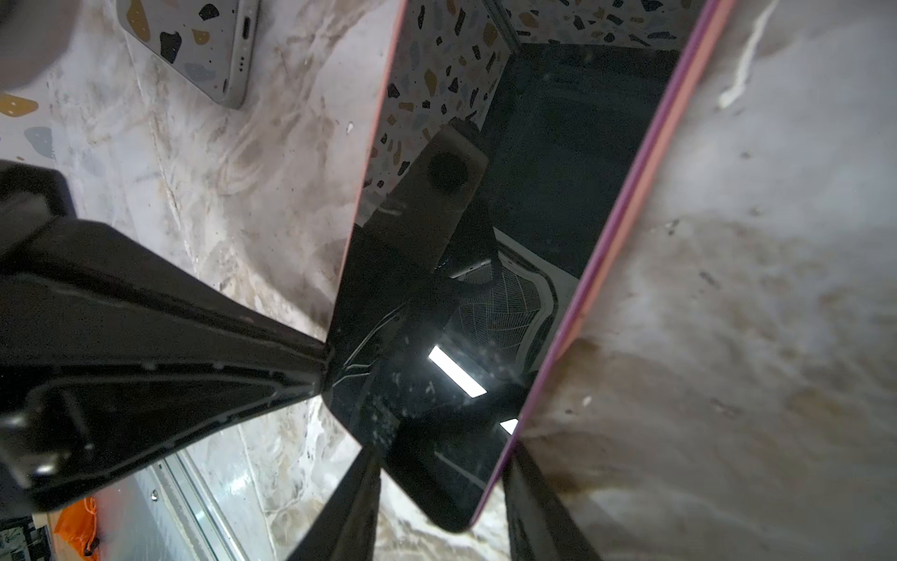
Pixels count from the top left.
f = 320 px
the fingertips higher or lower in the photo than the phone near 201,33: Lower.
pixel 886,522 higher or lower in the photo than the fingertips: Lower.
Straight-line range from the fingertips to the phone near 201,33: 20.8 cm.
